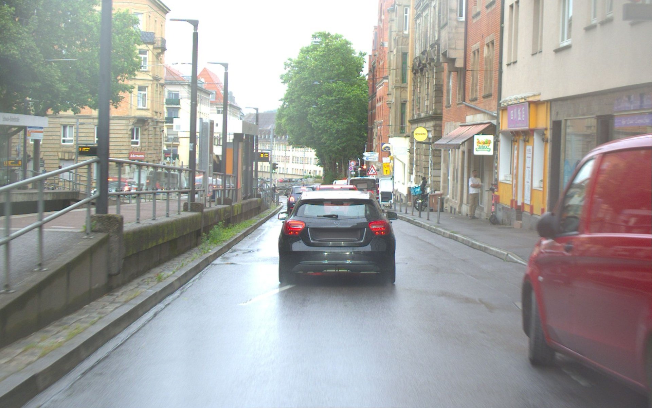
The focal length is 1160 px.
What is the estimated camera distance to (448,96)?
6183 cm

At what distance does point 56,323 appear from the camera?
35.1ft

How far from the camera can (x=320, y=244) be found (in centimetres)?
1669

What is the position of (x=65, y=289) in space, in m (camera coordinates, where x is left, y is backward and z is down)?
(2.46, -11.08, 0.85)

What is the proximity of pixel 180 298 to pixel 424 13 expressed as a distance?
66.6 metres

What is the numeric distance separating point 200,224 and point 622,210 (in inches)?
603

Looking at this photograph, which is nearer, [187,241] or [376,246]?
[376,246]

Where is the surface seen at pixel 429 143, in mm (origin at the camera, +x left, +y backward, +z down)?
(-6423, -70986, -3380)

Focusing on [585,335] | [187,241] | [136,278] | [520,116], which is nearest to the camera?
[585,335]

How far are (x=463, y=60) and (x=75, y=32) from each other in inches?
1047

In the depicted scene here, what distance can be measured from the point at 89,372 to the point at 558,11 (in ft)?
78.3

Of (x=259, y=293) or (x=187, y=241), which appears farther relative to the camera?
(x=187, y=241)

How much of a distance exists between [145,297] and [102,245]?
880 millimetres

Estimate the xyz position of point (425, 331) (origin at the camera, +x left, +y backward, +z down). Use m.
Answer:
(-1.03, -11.81, 1.32)

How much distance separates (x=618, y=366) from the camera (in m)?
7.54

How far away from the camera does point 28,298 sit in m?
9.69

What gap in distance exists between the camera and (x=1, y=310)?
901 centimetres

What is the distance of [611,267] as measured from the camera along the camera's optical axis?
7.49m

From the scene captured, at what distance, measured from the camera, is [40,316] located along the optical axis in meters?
10.2

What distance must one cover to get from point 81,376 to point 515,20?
32843 millimetres

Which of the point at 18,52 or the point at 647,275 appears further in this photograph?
the point at 18,52

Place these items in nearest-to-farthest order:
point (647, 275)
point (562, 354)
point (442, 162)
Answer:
point (647, 275) → point (562, 354) → point (442, 162)

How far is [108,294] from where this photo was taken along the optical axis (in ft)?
43.7
